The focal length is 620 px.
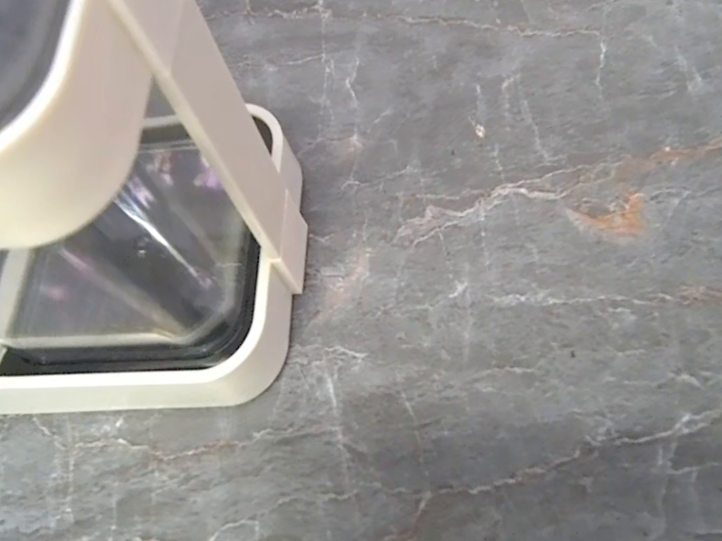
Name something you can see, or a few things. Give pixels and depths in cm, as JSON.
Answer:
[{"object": "toothbrush holder", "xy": [142, 76], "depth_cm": 10.2}]

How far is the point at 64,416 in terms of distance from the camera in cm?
17.4

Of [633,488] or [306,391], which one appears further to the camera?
[306,391]

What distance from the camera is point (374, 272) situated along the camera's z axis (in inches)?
6.91

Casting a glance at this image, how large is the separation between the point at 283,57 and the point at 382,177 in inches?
2.42

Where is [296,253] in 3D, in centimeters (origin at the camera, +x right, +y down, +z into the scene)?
(-1.8, -0.4, 17.4)

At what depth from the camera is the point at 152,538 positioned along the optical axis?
0.153m

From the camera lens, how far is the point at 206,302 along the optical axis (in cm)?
14.9

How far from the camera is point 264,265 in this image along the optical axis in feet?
0.525

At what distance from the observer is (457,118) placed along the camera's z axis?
19.4 centimetres

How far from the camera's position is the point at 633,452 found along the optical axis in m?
0.142

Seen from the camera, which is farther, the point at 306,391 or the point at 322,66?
the point at 322,66

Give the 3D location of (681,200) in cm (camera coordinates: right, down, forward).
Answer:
(8.7, -1.7, 16.8)

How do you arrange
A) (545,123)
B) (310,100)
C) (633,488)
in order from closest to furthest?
1. (633,488)
2. (545,123)
3. (310,100)

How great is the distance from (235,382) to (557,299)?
0.283ft

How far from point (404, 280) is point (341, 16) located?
0.100 metres

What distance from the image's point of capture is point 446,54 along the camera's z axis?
207 mm

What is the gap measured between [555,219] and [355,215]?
0.188ft
